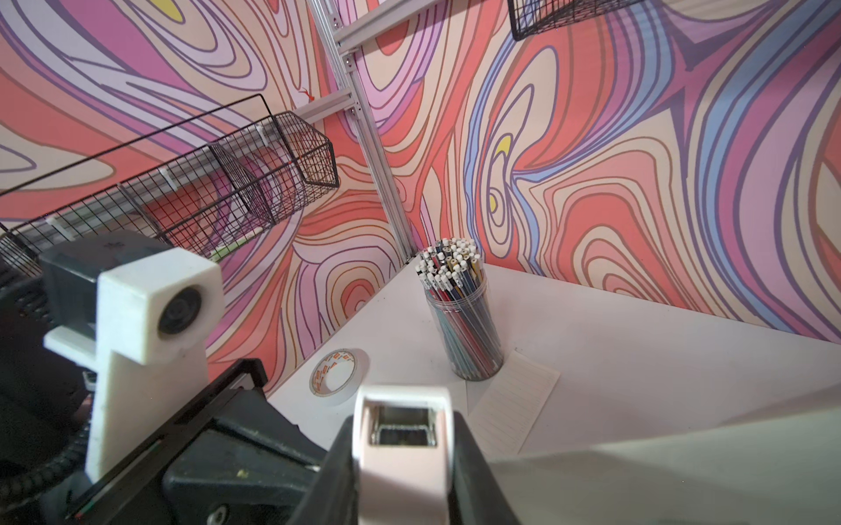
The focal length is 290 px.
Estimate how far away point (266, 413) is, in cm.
14.1
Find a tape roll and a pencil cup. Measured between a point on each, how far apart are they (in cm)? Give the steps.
Tape roll: at (337, 376), depth: about 51.6 cm
Pencil cup: at (465, 323), depth: about 37.9 cm
Offset in the image plane: about 22.8 cm
Depth offset = 51.6 - 37.9 = 13.7 cm
Straight-line distance = sqrt(offset in the image plane^2 + depth offset^2) = sqrt(22.8^2 + 13.7^2) = 26.6 cm
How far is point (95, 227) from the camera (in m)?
0.39
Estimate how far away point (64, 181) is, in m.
0.38
